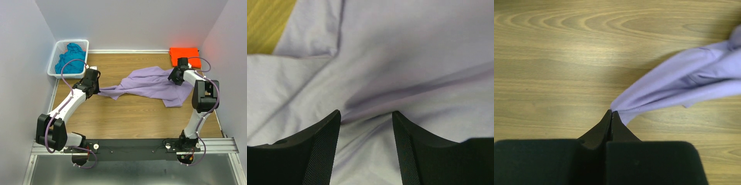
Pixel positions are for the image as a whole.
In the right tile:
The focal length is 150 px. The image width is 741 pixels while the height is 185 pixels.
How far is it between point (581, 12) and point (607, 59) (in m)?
0.081

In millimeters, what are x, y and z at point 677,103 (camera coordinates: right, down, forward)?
(99, 16, 255)

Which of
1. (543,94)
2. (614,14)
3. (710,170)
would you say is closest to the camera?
(614,14)

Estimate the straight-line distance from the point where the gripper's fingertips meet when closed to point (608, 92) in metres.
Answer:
0.105

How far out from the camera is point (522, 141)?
1.35 inches

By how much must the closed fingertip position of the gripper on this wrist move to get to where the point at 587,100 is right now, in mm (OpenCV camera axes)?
(-46, -6, 104)

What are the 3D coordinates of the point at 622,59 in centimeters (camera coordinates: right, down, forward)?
(0.6, -5.7, 24.2)

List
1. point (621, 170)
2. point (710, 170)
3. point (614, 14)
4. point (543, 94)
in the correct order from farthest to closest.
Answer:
point (710, 170) → point (543, 94) → point (614, 14) → point (621, 170)

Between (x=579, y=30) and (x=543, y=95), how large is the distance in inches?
4.74

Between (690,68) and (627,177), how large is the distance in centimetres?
24.6

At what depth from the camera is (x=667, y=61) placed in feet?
0.795

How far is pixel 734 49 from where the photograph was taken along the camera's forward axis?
0.239m

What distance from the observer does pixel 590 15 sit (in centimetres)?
23.0

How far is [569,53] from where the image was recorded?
9.42 inches

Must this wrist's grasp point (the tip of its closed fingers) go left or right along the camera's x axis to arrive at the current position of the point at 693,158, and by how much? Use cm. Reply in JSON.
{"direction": "right", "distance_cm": 2.2}

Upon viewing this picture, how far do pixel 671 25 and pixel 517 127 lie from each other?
30.8cm

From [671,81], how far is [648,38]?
0.078m

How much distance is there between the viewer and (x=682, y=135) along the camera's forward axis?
268 mm

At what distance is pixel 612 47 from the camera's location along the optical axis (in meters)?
0.239

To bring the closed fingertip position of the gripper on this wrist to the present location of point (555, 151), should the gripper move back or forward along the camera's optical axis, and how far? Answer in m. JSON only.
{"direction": "back", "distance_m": 0.117}

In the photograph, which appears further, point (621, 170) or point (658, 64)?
point (658, 64)

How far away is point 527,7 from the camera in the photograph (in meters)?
0.226

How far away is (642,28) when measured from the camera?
0.769ft

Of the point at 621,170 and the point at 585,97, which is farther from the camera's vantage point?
the point at 585,97

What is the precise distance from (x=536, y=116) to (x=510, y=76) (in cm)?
7.8

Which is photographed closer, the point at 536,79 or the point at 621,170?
the point at 621,170

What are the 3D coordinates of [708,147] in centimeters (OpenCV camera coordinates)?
(16.5, 9.7, 27.3)
